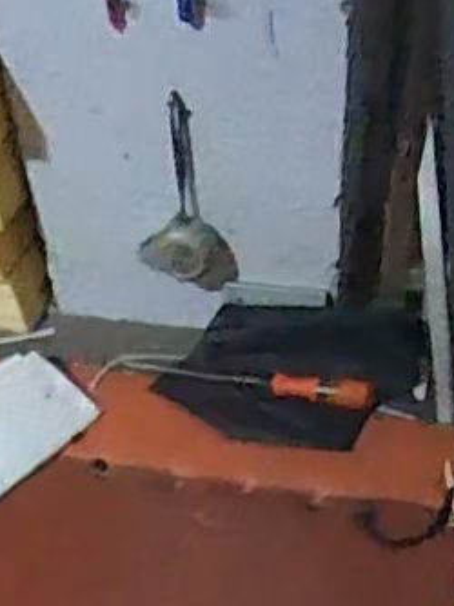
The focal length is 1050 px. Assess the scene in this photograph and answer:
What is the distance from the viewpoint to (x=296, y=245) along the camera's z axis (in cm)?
111.3

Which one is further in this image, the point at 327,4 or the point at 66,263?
the point at 66,263

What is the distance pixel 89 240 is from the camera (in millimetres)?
1110

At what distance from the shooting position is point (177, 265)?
43.75 inches

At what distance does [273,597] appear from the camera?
36.45 inches

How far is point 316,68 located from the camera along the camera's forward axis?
3.274 ft

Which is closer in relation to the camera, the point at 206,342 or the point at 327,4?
the point at 327,4

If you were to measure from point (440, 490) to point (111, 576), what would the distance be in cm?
32.7

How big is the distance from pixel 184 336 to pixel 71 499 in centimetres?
26.0

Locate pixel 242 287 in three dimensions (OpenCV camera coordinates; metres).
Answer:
(0.017, -0.016, 1.129)

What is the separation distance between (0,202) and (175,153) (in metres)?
0.183

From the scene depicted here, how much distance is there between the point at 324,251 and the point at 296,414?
0.177 meters

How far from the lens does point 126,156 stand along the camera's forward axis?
1046 millimetres

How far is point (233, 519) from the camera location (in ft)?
3.260

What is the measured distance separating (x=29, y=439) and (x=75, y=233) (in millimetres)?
221

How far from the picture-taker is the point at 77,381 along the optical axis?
1.116 meters

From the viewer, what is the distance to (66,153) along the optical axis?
1054 millimetres

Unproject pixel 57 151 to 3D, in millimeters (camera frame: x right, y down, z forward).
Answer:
(-168, -149, 1052)

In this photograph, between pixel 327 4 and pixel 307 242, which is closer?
pixel 327 4

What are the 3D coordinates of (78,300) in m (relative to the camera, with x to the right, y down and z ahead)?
(-0.166, -0.002, 1.181)

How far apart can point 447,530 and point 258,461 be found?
0.197 m
